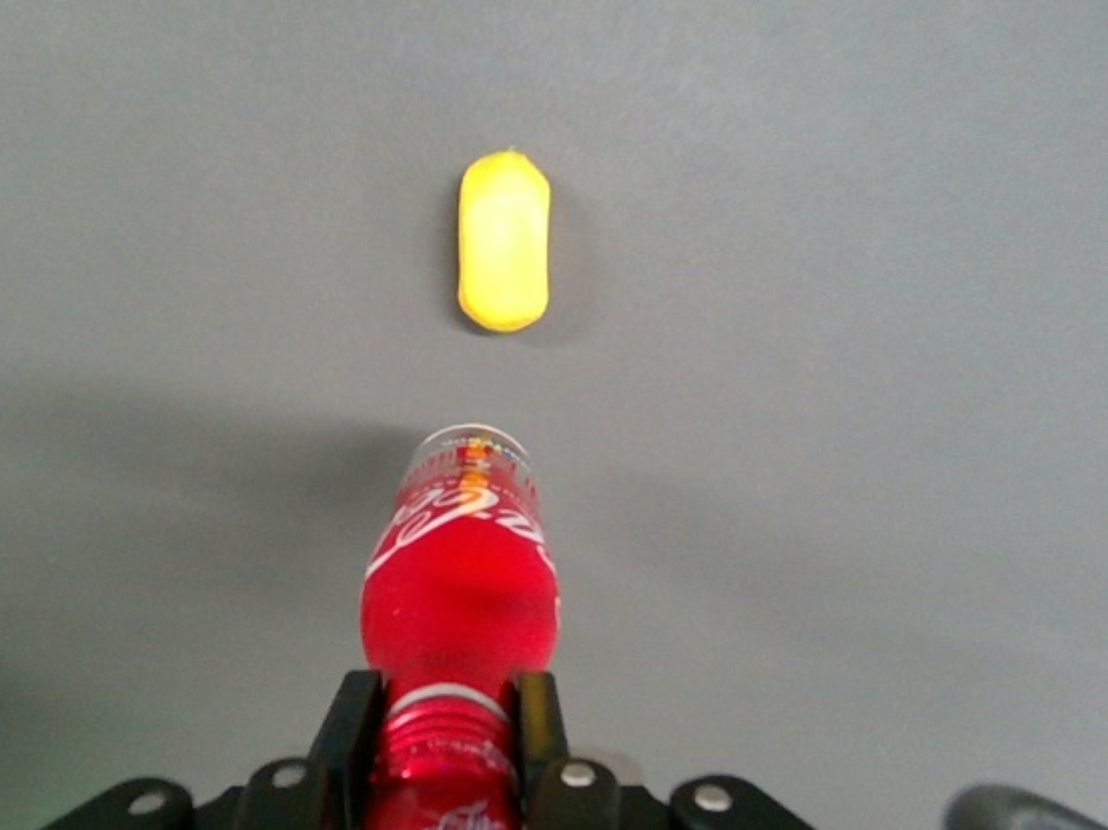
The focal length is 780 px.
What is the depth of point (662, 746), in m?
0.483
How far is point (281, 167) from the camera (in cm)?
37.7
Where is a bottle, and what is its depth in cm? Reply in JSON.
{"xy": [459, 584], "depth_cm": 16.4}
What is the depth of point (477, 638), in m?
0.152
